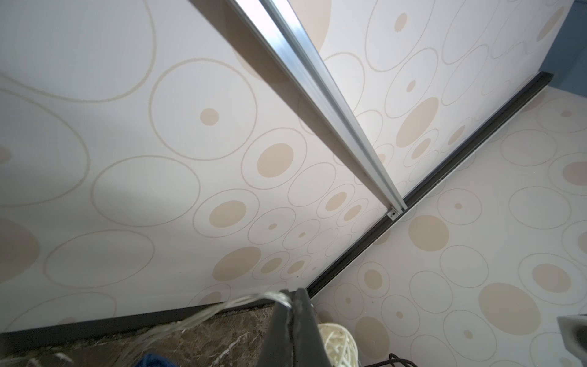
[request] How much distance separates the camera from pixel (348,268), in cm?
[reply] That's 74.1 cm.
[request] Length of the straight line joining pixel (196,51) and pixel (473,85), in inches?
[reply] 21.4 in or so.
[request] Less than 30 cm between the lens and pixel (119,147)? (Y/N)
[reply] Y
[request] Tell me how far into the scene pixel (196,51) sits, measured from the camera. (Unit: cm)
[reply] It's 17.3 cm away.
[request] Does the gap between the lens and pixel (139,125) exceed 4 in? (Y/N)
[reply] Y
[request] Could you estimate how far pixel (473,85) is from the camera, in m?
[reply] 0.435 m from the camera.
